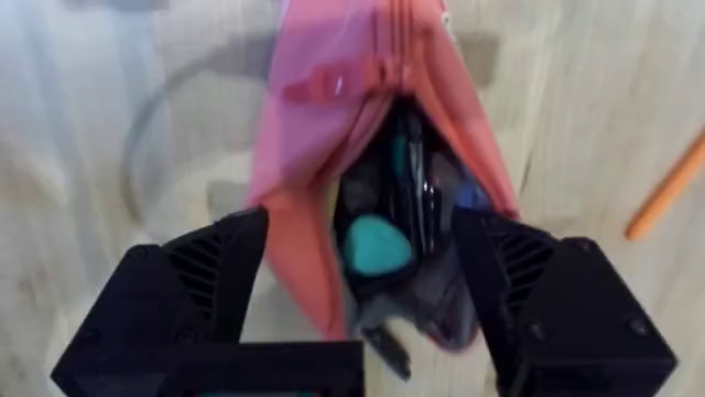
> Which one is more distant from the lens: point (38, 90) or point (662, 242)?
point (662, 242)
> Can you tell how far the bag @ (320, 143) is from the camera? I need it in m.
0.200 m
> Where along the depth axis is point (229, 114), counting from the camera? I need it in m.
0.242 m
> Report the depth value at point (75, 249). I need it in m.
0.266 m
